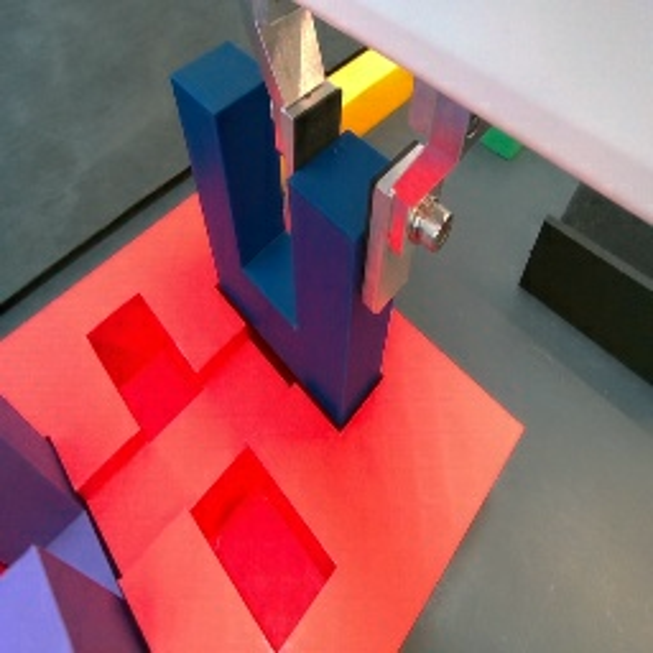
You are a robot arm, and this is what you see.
Query: Which has the larger depth value, the point at x=409, y=315 or the point at x=485, y=110?
Result: The point at x=409, y=315.
Query: The point at x=539, y=554 is how far from the camera?
Result: 21.4 centimetres.
Query: How much extra distance from the camera does the point at x=154, y=26 have compared with the point at x=200, y=422?
Result: 14.3 centimetres.
Query: Tell me the distance between the point at x=200, y=422 and the point at x=154, y=26.
Result: 29.1 centimetres.
Query: Would you say the point at x=116, y=294 lies more than 10 centimetres from where the camera is? Write 1 for yes and 0 for no.
Result: 1
